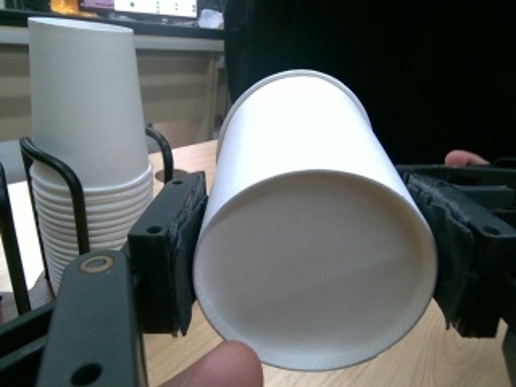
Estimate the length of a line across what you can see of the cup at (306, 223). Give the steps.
True span ≈ 5.5 cm
Edge pixels: (193, 286), (397, 174)
Span in pixels = √((397 - 193)² + (286 - 174)²) = 233 px
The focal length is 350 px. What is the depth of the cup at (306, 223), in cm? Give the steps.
Depth = focal length · true span / span in pixels = 350 · 5.5 / 233 = 8.3 cm
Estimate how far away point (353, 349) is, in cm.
8.7
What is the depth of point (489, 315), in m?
0.075
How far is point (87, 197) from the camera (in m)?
0.207
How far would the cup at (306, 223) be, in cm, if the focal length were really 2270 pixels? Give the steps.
Depth = focal length · true span / span in pixels = 2270 · 5.5 / 233 = 53.6 cm
